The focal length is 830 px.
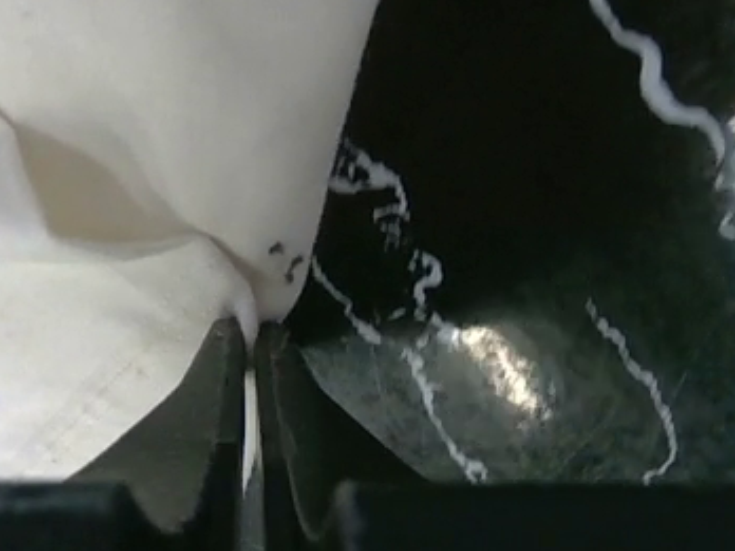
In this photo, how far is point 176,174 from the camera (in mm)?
133

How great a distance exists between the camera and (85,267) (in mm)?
144

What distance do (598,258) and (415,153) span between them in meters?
0.03

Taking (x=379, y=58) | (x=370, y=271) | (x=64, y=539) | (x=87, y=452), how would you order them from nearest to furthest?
(x=64, y=539)
(x=379, y=58)
(x=370, y=271)
(x=87, y=452)

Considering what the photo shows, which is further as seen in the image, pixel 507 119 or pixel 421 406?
pixel 421 406

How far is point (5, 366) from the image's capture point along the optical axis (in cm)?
16.0

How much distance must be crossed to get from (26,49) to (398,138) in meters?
0.06

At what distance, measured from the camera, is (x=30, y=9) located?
4.81 inches

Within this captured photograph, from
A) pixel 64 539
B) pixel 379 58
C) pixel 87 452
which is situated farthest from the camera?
pixel 87 452

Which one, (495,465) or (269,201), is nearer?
(269,201)

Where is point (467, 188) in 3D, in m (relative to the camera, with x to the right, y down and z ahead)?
(0.015, -0.013, 0.129)

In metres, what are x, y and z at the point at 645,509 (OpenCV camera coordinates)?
(0.011, 0.010, 0.036)

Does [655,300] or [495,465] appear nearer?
[655,300]

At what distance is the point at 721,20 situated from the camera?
10.9 centimetres

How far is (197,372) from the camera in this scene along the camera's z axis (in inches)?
4.60

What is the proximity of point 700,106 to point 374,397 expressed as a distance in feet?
0.24

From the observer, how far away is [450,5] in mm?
114

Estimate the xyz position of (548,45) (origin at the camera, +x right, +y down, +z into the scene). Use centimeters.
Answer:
(2.4, -3.1, 11.5)

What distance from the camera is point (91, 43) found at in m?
0.12

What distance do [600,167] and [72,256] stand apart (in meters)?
0.09

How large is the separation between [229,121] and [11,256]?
51 mm

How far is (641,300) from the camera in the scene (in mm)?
132
